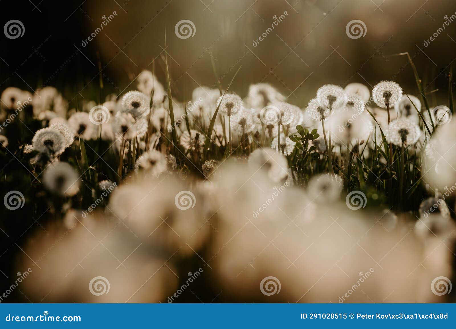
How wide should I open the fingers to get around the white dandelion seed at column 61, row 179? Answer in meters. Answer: approximately 0.043 meters
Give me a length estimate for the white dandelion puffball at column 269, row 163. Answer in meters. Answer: approximately 0.046 meters
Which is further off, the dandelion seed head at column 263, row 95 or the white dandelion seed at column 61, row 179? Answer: the dandelion seed head
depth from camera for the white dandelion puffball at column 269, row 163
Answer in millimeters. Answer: approximately 438 millimeters
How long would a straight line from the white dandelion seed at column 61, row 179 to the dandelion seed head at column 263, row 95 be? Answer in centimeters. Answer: approximately 28.4 centimeters
